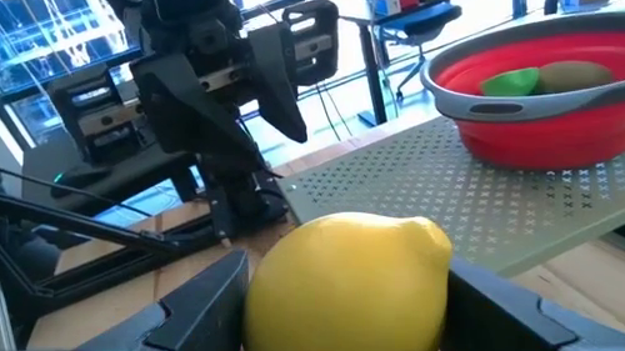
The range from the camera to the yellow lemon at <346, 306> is 3 in.
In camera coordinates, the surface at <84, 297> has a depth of 24 in.
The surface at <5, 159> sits 120 in from the camera.
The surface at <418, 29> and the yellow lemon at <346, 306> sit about 116 in from each other.
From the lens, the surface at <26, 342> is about 21 in away.
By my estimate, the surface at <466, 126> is 13 in from the camera.
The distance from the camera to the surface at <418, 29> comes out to 109 in.
